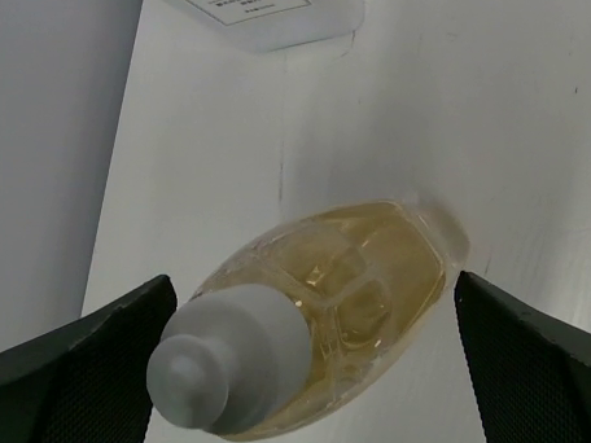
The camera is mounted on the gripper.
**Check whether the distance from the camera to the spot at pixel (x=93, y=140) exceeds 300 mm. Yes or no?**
Yes.

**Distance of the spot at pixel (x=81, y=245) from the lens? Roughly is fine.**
369 mm.

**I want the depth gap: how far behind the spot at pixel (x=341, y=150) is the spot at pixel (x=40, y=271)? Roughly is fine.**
79 mm.

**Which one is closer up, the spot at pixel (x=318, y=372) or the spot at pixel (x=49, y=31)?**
The spot at pixel (x=318, y=372).

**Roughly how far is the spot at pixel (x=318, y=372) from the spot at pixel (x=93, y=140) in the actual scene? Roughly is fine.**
302 mm.

